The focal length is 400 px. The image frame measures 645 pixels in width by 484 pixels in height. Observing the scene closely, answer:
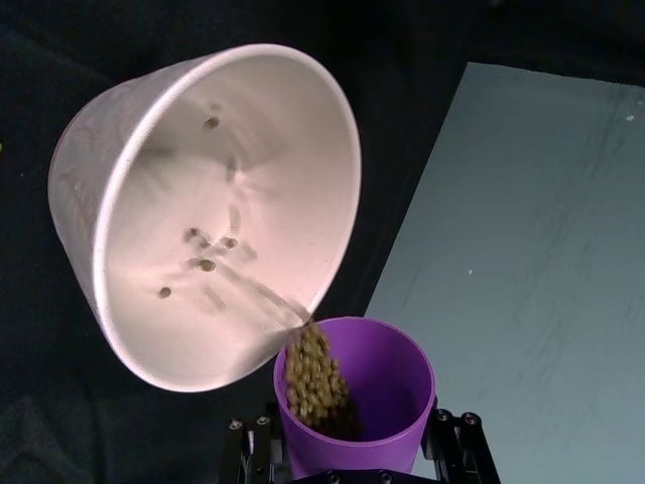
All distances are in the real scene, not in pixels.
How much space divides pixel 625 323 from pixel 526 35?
479 mm

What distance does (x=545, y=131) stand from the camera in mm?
687

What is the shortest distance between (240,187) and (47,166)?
92 millimetres

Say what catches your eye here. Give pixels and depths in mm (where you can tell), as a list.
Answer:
- small bright purple plastic cup (375,388)
- wide round white bowl (232,150): 208 mm

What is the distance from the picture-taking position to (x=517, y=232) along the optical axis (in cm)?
68.1

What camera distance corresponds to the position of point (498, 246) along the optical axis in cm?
69.2

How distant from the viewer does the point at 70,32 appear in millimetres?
146

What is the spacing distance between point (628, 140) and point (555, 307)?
11.40 inches

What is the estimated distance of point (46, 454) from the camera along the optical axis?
7.70 inches

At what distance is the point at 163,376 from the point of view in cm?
13.6

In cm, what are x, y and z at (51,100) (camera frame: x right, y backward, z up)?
(-10.0, -14.5, 5.3)

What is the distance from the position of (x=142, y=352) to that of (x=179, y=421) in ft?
0.54

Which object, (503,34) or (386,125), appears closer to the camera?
(386,125)

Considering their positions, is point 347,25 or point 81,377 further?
point 347,25

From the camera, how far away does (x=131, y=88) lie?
0.13 m

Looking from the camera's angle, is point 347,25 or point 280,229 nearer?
point 280,229

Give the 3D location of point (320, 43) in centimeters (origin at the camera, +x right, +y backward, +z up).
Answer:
(0.0, -26.0, 13.1)

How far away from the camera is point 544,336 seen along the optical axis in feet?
2.08
